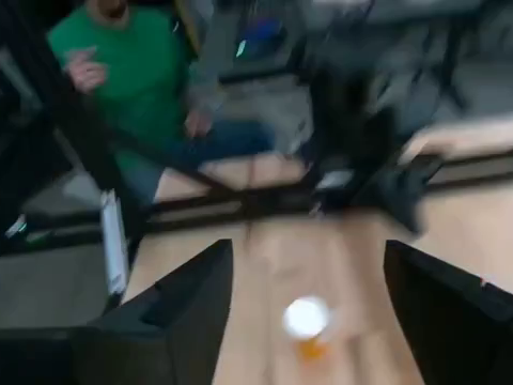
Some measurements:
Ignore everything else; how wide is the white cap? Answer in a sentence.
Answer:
For the white cap, the width is 0.051 m.
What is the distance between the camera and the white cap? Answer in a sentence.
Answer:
The z-distance from the camera to the white cap is 0.386 m.
